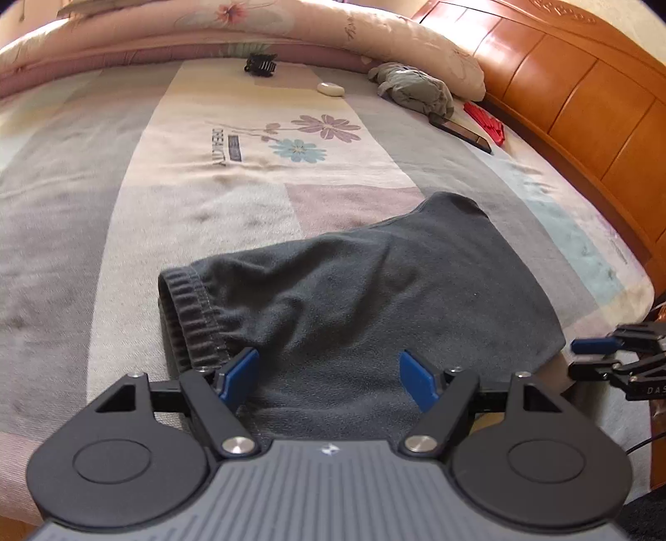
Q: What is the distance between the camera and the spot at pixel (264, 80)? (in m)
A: Around 0.549 m.
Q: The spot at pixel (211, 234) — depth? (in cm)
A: Estimated at 24.4 cm.
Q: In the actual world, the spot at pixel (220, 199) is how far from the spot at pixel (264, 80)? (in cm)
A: I get 44.7 cm.
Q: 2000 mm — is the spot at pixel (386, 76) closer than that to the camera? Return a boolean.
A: True
